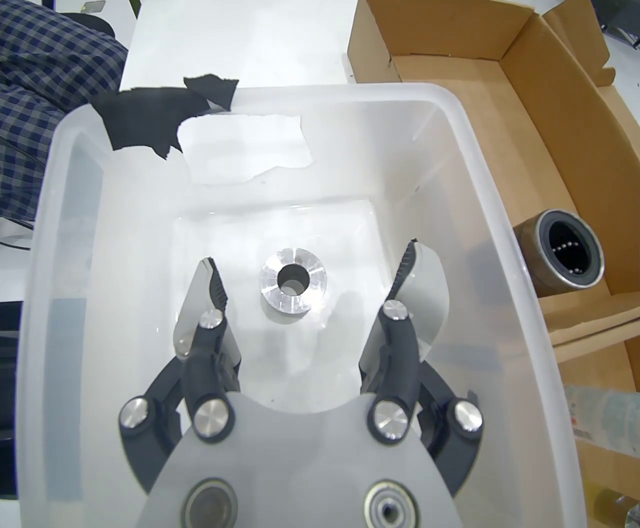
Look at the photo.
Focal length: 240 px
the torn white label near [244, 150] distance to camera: 5.4 in.
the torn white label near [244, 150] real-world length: 2.7 in.
